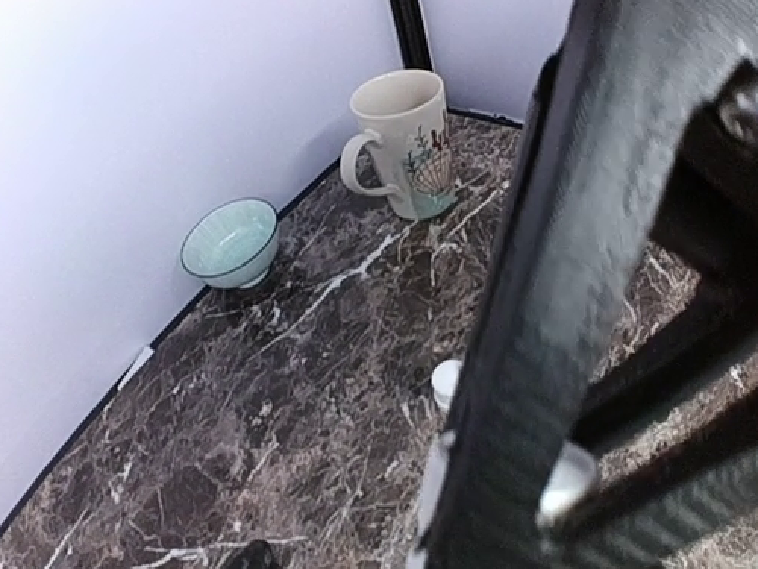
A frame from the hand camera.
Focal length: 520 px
1. How far into the scene is the mug located at column 408, row 150, counting from the camera? Measure in cm.
I'd estimate 47.9 centimeters.
2. Whats the length of the mug located at column 408, row 150
Measure in cm.
Looks like 15.1 centimeters.
3. How far back from the lens is the bowl located at column 240, row 234? Measure in cm.
55.2 centimeters, roughly.
